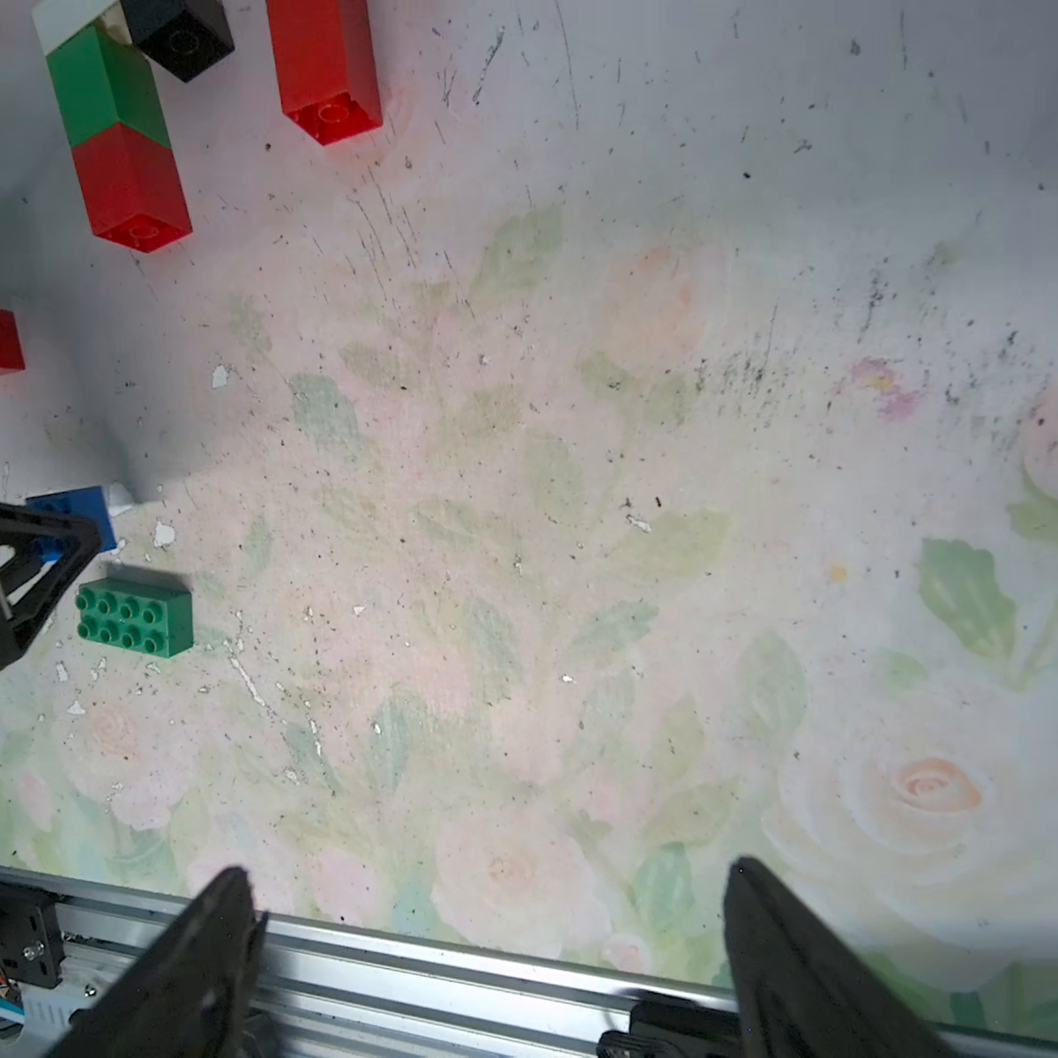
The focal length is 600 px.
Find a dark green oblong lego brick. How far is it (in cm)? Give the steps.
Pixel: (100, 71)
Edges: (58, 104), (154, 79)
Size in the image = √((154 - 58)² + (104 - 79)²) = 99 px
Actual size ≈ 4.5 cm
Depth = focal length · actual size / size in the image = 600 · 4.5 / 99 = 27.3 cm
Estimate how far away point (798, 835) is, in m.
0.272
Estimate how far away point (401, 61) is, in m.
0.266
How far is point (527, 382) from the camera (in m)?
0.273
